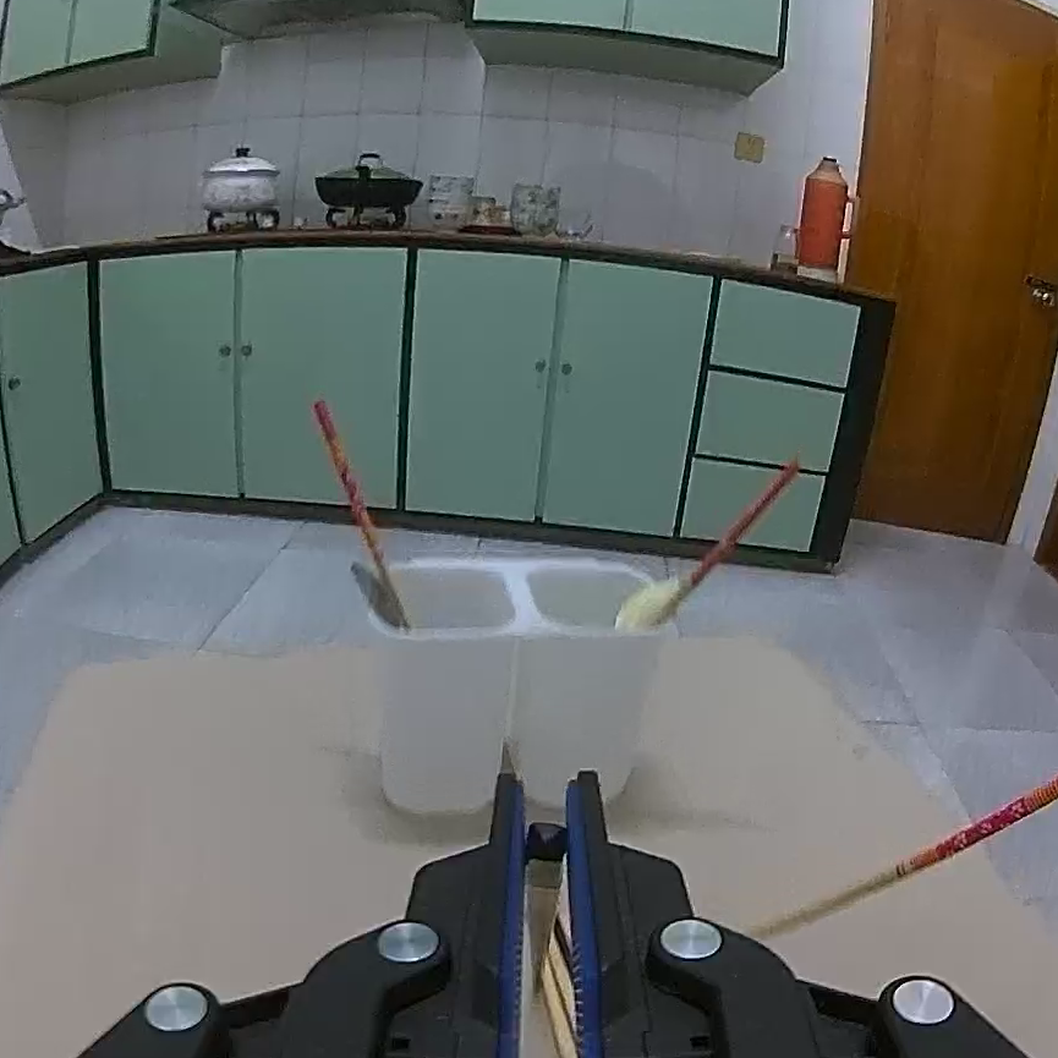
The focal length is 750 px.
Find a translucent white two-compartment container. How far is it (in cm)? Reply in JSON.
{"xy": [519, 654], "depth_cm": 35.6}
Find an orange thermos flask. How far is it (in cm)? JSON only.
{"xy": [824, 196], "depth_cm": 166.9}
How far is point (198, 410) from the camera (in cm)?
185.3
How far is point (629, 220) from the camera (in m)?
2.059
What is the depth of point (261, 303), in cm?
171.7
